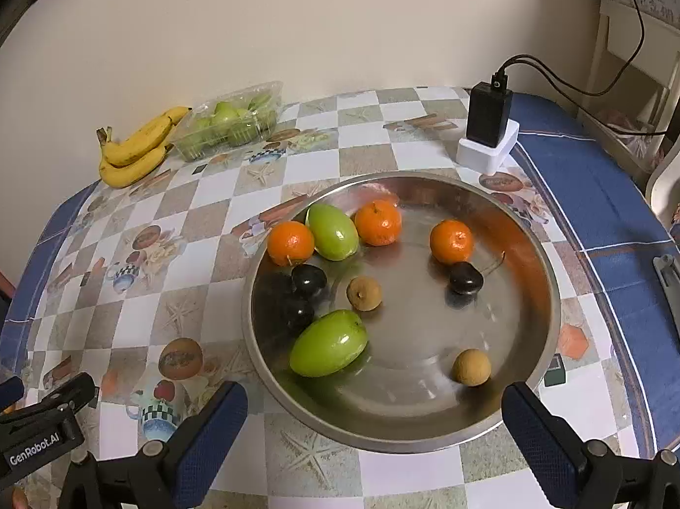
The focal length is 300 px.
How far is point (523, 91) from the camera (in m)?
0.439
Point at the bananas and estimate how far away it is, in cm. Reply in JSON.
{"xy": [138, 148], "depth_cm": 36.4}
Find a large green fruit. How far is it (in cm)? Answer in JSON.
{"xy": [327, 343], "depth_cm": 19.1}
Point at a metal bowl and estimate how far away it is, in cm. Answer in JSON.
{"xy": [402, 444], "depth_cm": 15.3}
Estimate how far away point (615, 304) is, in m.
0.216
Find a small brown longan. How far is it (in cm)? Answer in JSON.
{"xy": [471, 367], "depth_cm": 18.6}
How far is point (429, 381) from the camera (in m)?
0.204
